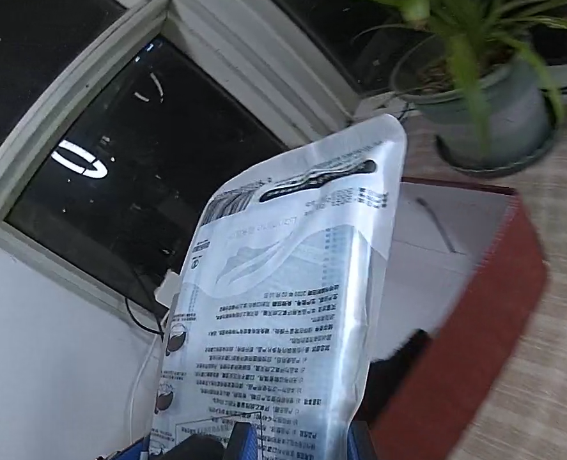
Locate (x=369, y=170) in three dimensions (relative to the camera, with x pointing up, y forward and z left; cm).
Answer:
(2.4, 15.2, -3.3)

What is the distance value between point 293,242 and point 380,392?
0.191 metres

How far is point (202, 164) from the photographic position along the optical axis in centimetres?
60.1

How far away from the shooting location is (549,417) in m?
0.197

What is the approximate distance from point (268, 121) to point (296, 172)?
0.496 metres

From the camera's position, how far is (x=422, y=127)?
506mm

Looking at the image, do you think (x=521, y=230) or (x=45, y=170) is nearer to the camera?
(x=521, y=230)

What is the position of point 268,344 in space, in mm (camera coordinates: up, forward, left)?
(-41, 137, 6)

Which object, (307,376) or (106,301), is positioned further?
(106,301)

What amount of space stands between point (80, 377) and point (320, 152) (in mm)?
420

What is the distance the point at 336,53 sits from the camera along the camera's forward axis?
23.07 inches

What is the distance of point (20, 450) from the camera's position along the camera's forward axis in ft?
1.191

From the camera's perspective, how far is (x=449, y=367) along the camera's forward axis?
0.654ft

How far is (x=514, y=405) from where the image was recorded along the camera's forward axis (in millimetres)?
220

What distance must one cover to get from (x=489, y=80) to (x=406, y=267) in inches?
7.71

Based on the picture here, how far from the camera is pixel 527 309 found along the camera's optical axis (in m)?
0.244

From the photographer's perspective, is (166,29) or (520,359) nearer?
(520,359)

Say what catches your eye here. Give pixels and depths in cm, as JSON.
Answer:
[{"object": "red box", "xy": [476, 348], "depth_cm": 21.1}]
